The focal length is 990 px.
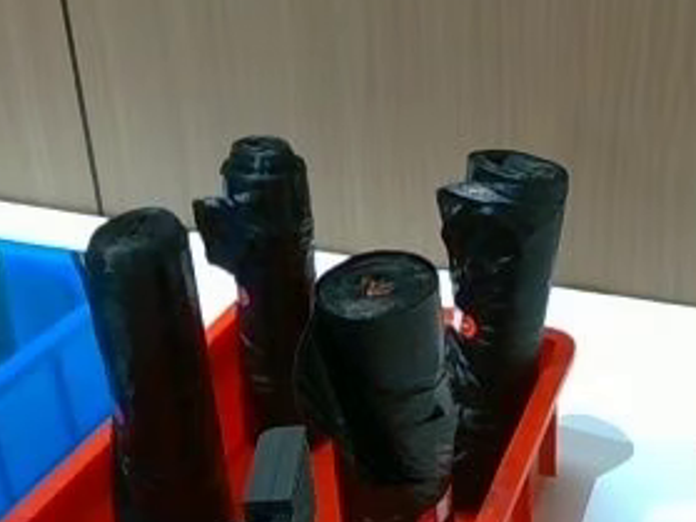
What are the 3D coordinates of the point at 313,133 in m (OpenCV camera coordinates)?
(-0.023, -0.088, 0.680)

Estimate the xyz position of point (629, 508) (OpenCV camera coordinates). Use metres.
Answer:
(0.135, 0.118, 0.471)

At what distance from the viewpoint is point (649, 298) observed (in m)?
0.629

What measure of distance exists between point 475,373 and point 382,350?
126 mm

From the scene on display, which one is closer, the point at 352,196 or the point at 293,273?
the point at 293,273

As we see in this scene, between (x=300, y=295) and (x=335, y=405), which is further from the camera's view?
(x=300, y=295)

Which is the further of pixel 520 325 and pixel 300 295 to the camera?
pixel 300 295

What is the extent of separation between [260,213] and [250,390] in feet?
0.318

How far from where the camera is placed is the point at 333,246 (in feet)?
2.351

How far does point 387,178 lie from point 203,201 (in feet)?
0.746

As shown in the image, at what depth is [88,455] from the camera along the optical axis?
0.425m

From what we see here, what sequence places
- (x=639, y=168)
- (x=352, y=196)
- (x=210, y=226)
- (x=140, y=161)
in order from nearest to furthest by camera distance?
1. (x=210, y=226)
2. (x=639, y=168)
3. (x=352, y=196)
4. (x=140, y=161)

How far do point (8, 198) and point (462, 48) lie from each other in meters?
0.413

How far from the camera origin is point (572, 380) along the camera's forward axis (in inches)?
22.15

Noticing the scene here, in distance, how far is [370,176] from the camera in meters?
0.676

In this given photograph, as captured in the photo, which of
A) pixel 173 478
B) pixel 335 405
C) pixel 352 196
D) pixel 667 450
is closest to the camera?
pixel 335 405

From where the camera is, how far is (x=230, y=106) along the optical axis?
2.289 feet

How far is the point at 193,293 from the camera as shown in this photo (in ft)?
1.306

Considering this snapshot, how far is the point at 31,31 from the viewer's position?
740 millimetres

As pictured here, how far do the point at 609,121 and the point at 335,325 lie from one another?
0.317 meters

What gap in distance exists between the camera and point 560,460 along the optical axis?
504mm

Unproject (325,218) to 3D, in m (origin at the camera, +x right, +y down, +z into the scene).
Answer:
(-0.015, -0.031, 0.708)

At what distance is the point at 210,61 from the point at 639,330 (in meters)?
0.341
